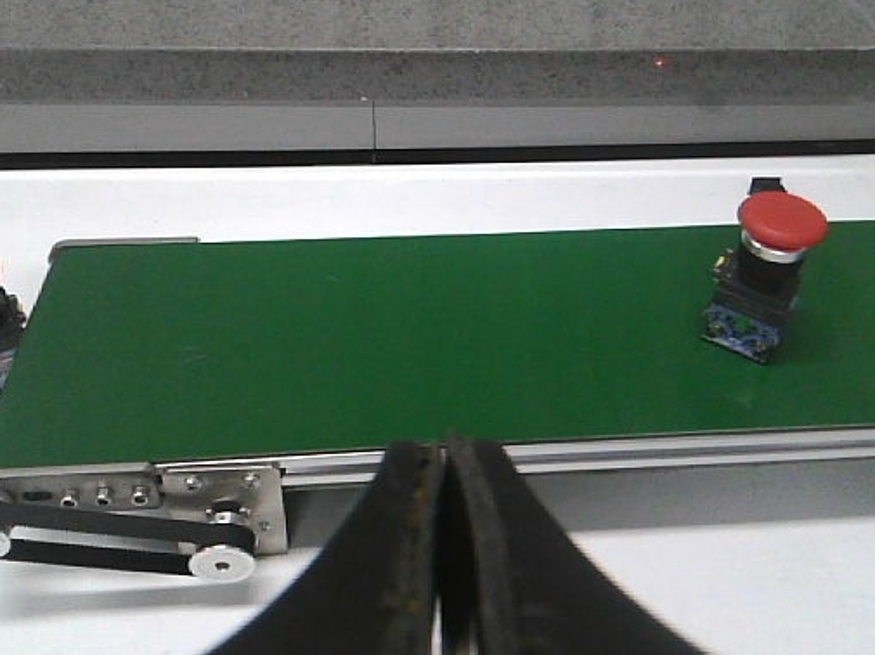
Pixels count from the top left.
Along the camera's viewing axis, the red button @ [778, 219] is 390 mm out.
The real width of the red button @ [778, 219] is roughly 37 mm.
